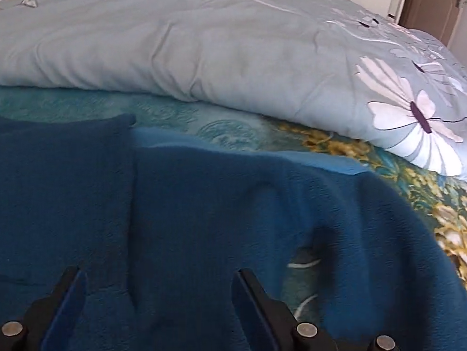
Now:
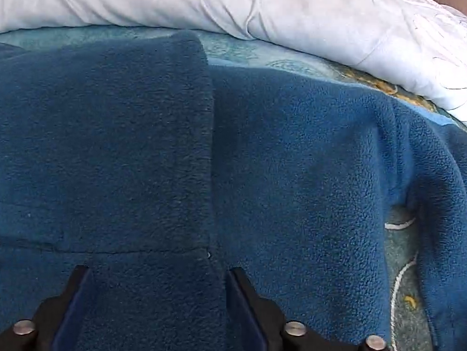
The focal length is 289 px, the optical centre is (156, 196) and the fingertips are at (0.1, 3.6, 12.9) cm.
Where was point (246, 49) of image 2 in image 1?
[188, 112]
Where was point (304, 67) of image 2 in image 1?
[239, 125]
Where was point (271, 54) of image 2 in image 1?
[211, 114]
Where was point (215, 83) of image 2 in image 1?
[136, 165]
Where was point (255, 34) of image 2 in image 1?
[197, 97]
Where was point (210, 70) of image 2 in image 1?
[136, 154]
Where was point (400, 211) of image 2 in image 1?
[308, 252]
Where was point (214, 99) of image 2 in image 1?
[133, 179]
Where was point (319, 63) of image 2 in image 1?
[255, 119]
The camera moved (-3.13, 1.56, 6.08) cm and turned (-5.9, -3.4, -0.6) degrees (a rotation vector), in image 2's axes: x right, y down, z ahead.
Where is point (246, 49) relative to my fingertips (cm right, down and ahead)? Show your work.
Match in image 1: (188, 112)
Lens distortion: too large to triangulate
Estimated depth ~ 24.9 cm
Right of the camera ~ 8.9 cm
Down from the camera ~ -14.5 cm
Offset = (right, down, depth) - fingertips = (8.9, -14.5, 24.9) - (0.1, 3.6, 12.9) = (8.8, -18.1, 12.0) cm
Would the fingertips close on that exact spot? no
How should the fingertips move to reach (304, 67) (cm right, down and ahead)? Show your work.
Match in image 1: (239, 125)
Lens distortion: too large to triangulate
Estimated depth ~ 23.1 cm
Right of the camera ~ 14.3 cm
Down from the camera ~ -12.4 cm
Offset = (right, down, depth) - fingertips = (14.3, -12.4, 23.1) - (0.1, 3.6, 12.9) = (14.2, -16.0, 10.2) cm
Would the fingertips close on that exact spot? no
